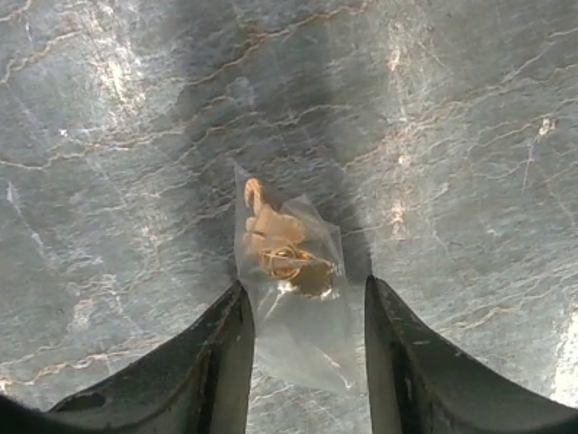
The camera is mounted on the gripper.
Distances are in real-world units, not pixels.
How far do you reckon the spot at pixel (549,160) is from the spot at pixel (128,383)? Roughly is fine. 0.11 m.
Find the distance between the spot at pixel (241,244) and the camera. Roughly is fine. 0.15 m.
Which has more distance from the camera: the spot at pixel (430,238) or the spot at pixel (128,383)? The spot at pixel (430,238).
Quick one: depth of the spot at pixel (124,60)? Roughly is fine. 0.12 m.
